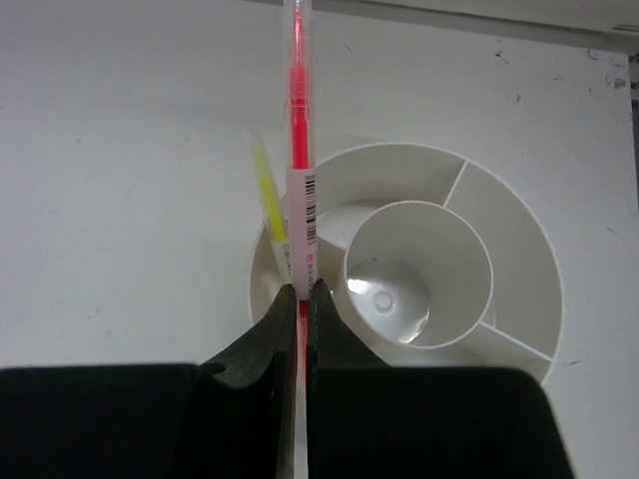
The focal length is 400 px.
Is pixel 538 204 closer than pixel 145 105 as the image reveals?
Yes

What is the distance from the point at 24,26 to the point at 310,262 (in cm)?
38.4

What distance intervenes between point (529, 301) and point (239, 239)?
190mm

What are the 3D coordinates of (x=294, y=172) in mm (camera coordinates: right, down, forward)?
(-9, -23, 127)

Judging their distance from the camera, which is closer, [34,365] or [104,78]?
[34,365]

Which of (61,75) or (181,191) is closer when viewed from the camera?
(181,191)

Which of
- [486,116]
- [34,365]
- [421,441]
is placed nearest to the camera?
[421,441]

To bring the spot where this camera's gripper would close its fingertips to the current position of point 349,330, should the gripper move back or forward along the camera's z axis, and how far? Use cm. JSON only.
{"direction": "back", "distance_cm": 5.3}

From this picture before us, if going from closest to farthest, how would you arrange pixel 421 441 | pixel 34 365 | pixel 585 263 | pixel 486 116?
1. pixel 421 441
2. pixel 34 365
3. pixel 585 263
4. pixel 486 116

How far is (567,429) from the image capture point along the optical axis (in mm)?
251

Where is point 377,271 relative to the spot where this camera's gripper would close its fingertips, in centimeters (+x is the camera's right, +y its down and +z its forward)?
(4.3, 0.1, 11.5)

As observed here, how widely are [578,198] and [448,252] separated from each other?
174mm

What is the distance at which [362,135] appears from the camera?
312mm

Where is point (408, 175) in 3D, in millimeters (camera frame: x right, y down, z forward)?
(47, -36, 214)

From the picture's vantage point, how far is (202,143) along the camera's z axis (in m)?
0.309

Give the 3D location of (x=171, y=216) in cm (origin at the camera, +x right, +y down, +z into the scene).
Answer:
(-11.1, -1.9, 29.2)

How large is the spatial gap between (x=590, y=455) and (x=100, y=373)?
31.1 centimetres

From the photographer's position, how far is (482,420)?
0.099ft

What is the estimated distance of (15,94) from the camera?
1.058 ft

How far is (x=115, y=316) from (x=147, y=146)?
0.436 ft

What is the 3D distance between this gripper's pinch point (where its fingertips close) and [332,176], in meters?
0.084

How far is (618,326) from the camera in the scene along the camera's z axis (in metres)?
0.270

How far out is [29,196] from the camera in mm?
296

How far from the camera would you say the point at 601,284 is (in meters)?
0.278

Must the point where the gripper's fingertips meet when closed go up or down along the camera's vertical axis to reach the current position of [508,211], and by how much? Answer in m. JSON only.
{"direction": "up", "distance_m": 0.035}

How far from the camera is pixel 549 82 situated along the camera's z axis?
0.328 m

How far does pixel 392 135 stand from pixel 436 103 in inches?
1.91
